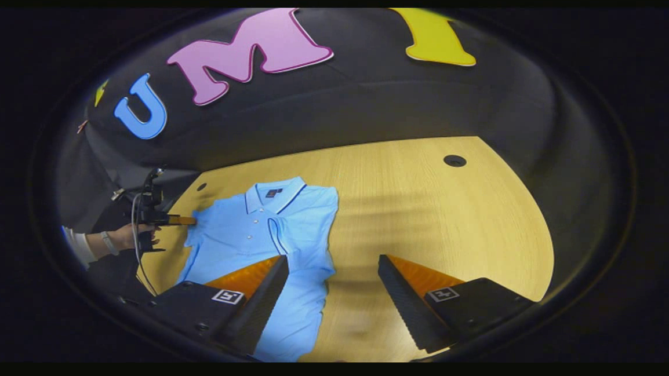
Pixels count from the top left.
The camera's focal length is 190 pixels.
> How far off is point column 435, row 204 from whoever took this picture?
Looks like 33.4 cm.
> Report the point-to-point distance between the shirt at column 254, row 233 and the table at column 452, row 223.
Roughly 41.4 cm in a straight line.
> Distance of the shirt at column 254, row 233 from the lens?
The camera is 37.8 cm from the shirt at column 254, row 233.
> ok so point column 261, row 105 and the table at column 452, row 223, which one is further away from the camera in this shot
Looks like point column 261, row 105.
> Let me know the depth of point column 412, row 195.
Its depth is about 36.7 cm.
